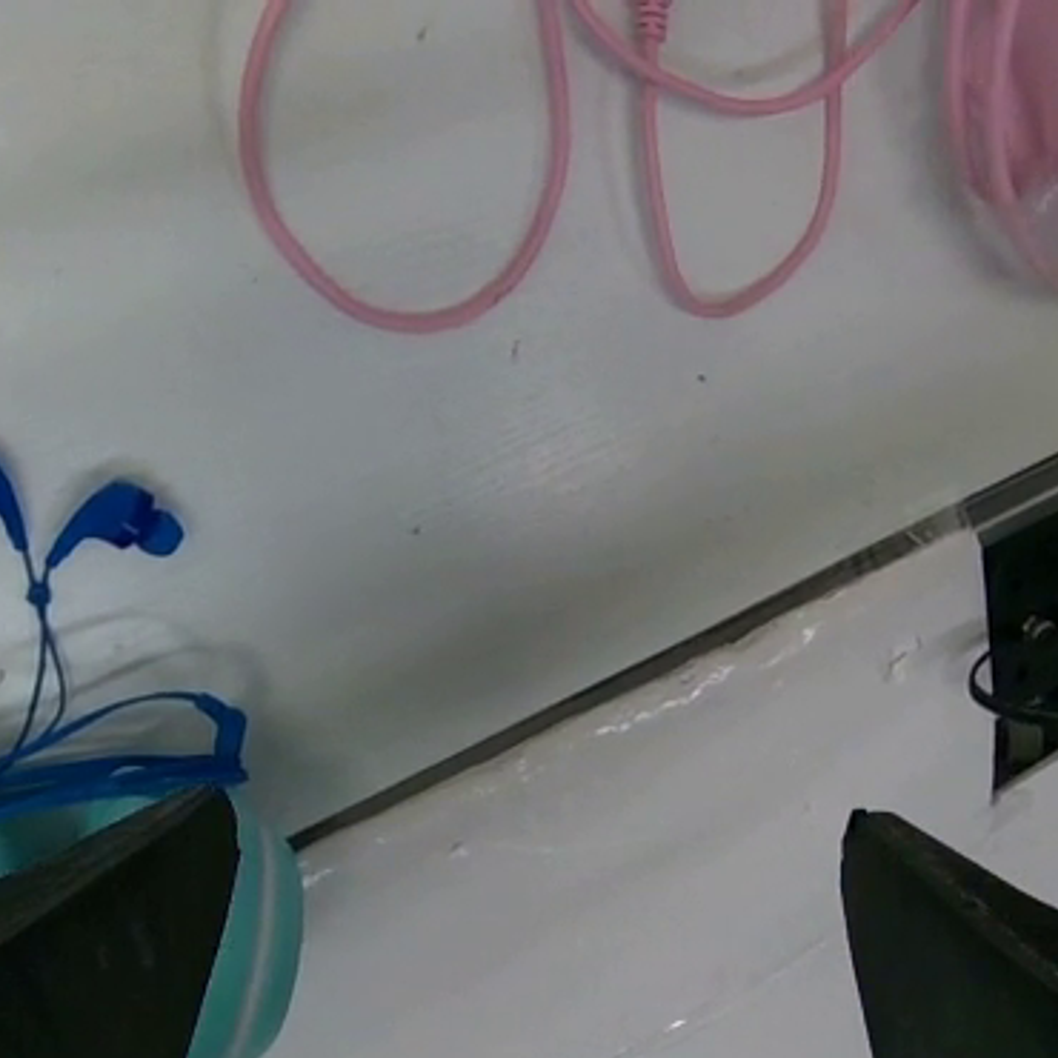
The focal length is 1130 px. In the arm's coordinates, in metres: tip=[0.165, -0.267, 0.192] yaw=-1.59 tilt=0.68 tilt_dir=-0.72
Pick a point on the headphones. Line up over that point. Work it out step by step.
Headphones: pixel (1025, 58)
Spot straight below the gripper: (244, 528)
Error right in the image ≈ 0.227 m
Error up in the image ≈ 0.122 m
Image right, in the arm's axes = (cos(yaw), sin(yaw)) = (cos(-1.59), sin(-1.59)) = (-0.019, -1.000)
Image up, in the arm's axes = (-sin(yaw), cos(yaw)) = (1.000, -0.019)
Move = error right * image right + error up * image up = 0.227 * (-0.019, -1.000) + 0.122 * (1.000, -0.019) = (0.118, -0.229) m
Target = tip + move = (0.165, -0.267) + (0.118, -0.229) = (0.283, -0.496) m
Length of the move = sqrt(0.118^2 + (-0.229)^2) = 0.258 m
Lined up already (within 0.02 m)? 0.258 >= 0.02, so no
